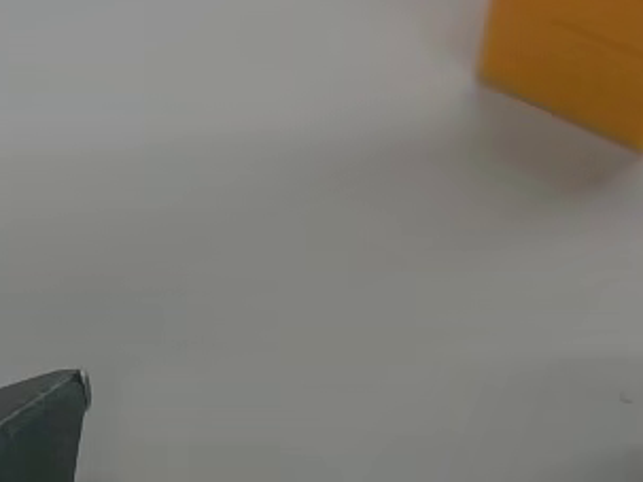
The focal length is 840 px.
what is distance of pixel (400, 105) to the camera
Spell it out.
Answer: five inches
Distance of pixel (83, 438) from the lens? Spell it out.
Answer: four inches
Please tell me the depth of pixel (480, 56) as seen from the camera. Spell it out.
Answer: five inches
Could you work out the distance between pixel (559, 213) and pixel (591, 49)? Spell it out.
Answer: one inch
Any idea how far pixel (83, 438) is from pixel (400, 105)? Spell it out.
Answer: three inches
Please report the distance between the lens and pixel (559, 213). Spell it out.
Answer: five inches
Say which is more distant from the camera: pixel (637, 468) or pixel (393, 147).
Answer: pixel (393, 147)
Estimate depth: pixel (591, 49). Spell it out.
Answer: five inches
